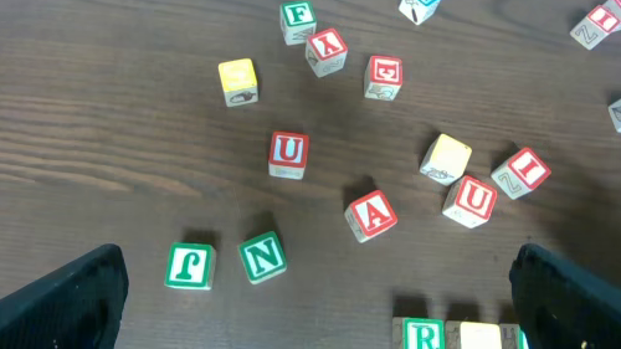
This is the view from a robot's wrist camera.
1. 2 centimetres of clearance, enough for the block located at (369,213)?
No
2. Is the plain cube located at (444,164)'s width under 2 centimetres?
No
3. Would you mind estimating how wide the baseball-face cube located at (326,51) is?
Probably around 4.0 centimetres.
